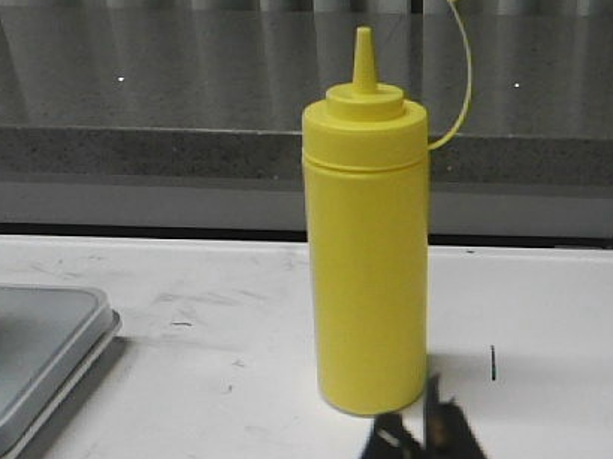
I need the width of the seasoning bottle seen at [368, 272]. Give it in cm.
Around 5.8 centimetres, I'd say.
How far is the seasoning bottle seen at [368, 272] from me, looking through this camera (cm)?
It's roughly 36.0 centimetres from the lens.
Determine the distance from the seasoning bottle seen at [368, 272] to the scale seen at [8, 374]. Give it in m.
Estimated: 0.195 metres.
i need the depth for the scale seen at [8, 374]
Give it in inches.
That's 15.1 inches.
